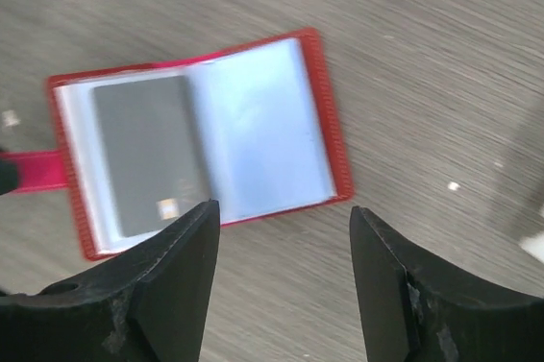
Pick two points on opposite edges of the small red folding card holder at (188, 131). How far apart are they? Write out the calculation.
True size ≈ 17.1 cm
Opposite edges: (21, 179), (335, 108)
Apparent size = √((335 − 21)² + (179 − 108)²) = 322 px
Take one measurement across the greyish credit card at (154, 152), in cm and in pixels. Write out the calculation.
True size ≈ 5.3 cm
Opposite edges: (106, 162), (200, 144)
Apparent size = √((200 − 106)² + (162 − 144)²) = 96 px
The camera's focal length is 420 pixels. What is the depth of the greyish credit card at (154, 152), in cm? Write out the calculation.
Depth = focal length × true size / apparent size = 420 × 5.3 / 96 = 23.2 cm
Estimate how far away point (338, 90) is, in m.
0.25
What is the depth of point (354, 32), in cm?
24.7
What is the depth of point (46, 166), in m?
0.21
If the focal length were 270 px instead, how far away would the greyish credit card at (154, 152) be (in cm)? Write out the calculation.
Depth = focal length × true size / apparent size = 270 × 5.3 / 96 = 14.9 cm
